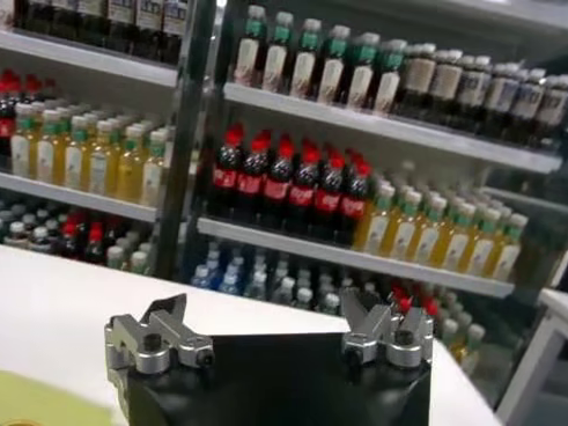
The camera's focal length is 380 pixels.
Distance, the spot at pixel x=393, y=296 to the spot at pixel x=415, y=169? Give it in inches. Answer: Estimated: 18.0 in.
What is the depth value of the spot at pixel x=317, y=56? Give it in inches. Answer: I'd say 38.5 in.
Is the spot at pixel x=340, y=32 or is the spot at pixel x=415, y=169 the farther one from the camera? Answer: It's the spot at pixel x=415, y=169.
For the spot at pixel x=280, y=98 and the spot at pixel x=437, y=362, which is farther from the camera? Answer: The spot at pixel x=280, y=98 is deeper.
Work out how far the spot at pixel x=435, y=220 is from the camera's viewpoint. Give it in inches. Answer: 41.5 in, roughly.
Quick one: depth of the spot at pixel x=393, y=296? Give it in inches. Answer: Roughly 45.0 in.
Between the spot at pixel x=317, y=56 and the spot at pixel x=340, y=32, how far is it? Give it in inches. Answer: They're about 3.0 in apart.
